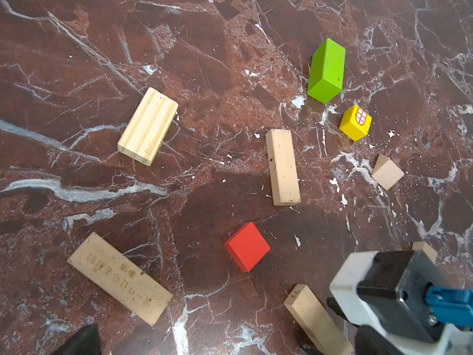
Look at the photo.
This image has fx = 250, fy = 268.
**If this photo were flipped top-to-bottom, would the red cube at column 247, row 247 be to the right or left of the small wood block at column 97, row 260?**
right

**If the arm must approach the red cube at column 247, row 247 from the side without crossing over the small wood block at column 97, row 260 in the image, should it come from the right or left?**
right

